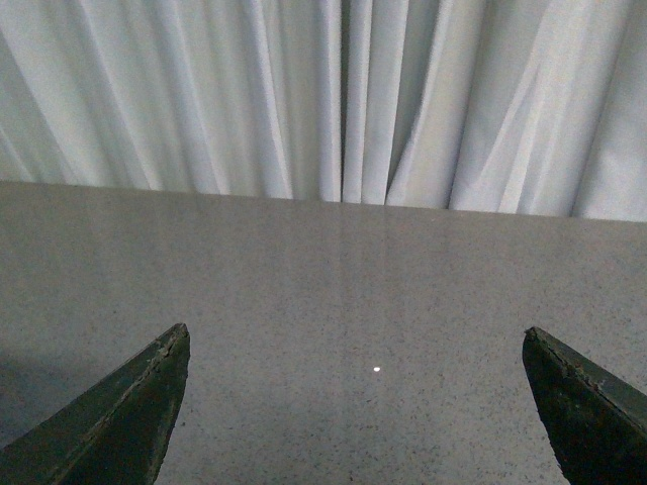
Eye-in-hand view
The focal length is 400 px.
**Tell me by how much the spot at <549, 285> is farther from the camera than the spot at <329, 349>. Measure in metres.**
I'd say 0.075 m.

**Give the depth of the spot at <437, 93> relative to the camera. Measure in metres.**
The camera is 0.551 m from the spot at <437, 93>.

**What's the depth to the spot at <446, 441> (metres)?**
The depth is 0.319 m.

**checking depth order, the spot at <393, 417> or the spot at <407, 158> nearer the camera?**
The nearer one is the spot at <393, 417>.

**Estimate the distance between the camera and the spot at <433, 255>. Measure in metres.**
The camera is 0.543 m from the spot at <433, 255>.

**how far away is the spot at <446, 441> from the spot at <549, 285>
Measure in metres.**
It's about 0.261 m.

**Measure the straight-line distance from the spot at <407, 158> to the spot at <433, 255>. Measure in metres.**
About 0.158 m, straight-line.

